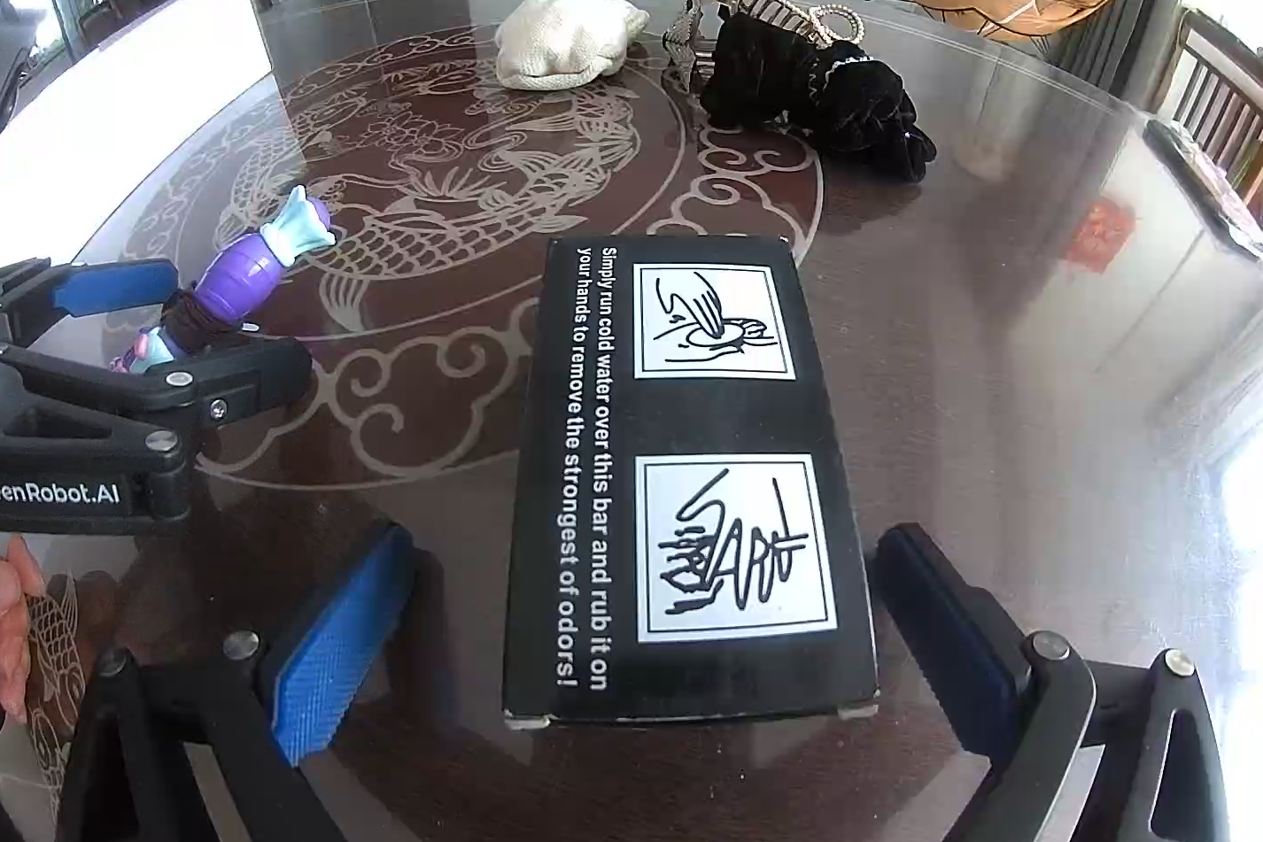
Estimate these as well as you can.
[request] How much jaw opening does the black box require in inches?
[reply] 2.1 inches
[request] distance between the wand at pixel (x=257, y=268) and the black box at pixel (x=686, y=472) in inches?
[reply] 5.6 inches
